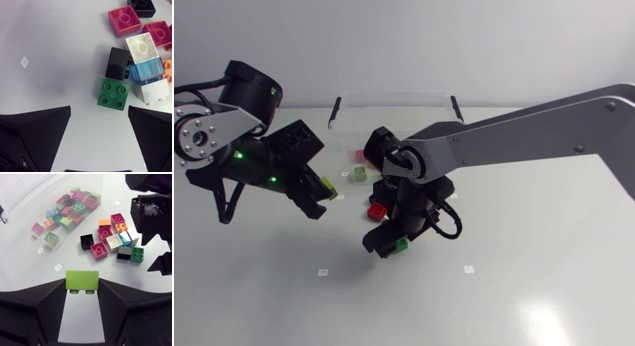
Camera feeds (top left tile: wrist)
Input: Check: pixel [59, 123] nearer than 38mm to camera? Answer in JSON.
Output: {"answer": false}
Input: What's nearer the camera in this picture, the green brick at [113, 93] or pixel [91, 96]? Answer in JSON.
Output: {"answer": "green brick at [113, 93]"}
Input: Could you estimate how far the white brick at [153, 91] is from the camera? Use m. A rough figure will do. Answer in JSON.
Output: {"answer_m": 0.10}
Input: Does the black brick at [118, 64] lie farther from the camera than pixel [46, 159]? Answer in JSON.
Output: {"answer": true}
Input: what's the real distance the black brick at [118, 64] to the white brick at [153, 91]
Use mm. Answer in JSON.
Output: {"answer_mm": 46}
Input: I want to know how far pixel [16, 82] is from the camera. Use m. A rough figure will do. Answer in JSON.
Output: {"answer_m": 0.18}
